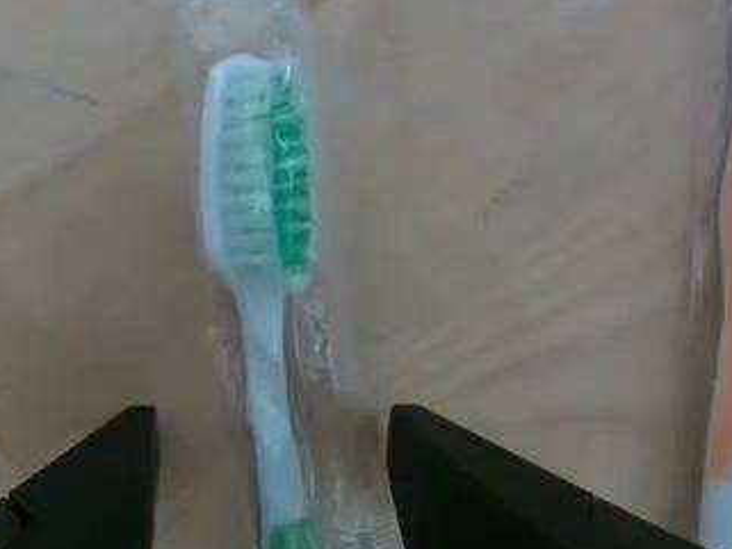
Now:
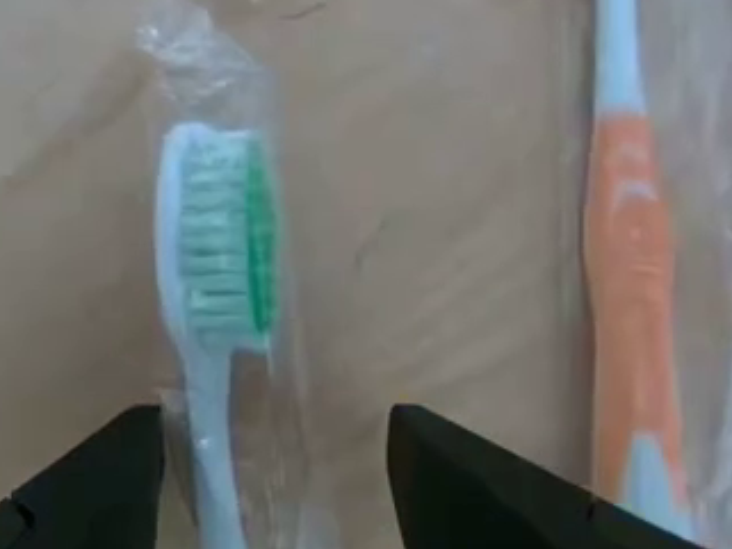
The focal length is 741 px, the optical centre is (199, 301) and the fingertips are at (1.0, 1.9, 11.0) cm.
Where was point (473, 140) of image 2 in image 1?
[615, 98]
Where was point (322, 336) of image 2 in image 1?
[440, 284]
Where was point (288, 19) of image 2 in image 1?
out of view
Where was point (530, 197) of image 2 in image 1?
[670, 159]
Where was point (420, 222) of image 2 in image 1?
[552, 178]
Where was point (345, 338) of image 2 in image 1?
[464, 288]
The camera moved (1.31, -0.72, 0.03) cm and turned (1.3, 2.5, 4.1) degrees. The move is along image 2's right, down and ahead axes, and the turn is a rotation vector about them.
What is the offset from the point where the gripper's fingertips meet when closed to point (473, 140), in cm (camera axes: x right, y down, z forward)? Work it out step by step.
Same point in image 1: (615, 98)
Lens distortion: small
Corrected for the turn = (615, 98) rotated by (-1.3, -2.5, -4.1) degrees = (557, 93)
Parallax in x = 557 − 473 = 84 px
Pixels from centre = 557 − 199 = 358 px
Depth = (focal length × move right − pixels from centre × move ahead) / parallax = (741 × 1.31 − 358 × 0.03) / 84 = (970.71 − 10.74) / 84 = 959.97 / 84 = 11.4 cm
Right of the camera = (x − centre x) × depth / focal length = (473 − 199) × 11.4 / 741 = 4.2 cm
Down from the camera = (y − centre y) × depth / focal length = (140 − 301) × 11.4 / 741 = -2.5 cm
Offset = (right, down, depth) − fingertips = (4.2, -2.5, 11.4) − (1.0, 1.9, 11.0) = (3.2, -4.4, 0.4) cm
If I closed now, would that point be between the fingertips? no
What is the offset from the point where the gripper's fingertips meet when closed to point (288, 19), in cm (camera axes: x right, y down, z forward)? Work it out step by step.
Same point in image 1: out of view, so can't triangulate
Estimated depth ≈ 10.6 cm
Right of the camera = (x − centre x) × depth / focal length = (288 − 199) × 10.6 / 741 = 1.3 cm
Down from the camera = (y − centre y) × depth / focal length = (19 − 301) × 10.6 / 741 = -4.0 cm
Offset = (right, down, depth) − fingertips = (1.3, -4.0, 10.6) − (1.0, 1.9, 11.0) = (0.3, -5.9, -0.4) cm
If I closed now, would that point be between the fingertips? no
